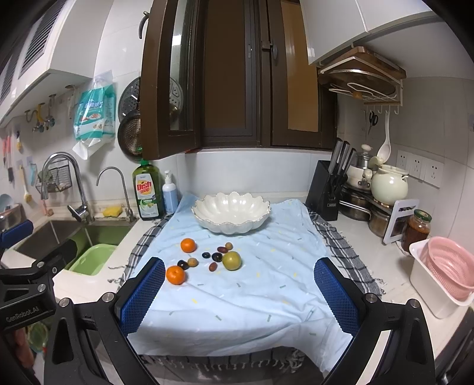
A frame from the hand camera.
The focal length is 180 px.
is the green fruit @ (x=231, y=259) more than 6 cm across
no

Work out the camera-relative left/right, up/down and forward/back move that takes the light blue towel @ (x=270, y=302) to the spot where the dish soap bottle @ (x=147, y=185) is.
left: 41.7 cm, up: 27.4 cm, forward: 30.3 cm

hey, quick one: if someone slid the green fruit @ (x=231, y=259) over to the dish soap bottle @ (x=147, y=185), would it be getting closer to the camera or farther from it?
farther

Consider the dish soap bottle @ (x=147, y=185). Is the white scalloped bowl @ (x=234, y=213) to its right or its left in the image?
right

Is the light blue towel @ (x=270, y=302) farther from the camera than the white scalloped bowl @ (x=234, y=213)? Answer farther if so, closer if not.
closer

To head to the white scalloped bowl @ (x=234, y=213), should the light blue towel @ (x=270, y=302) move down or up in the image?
up

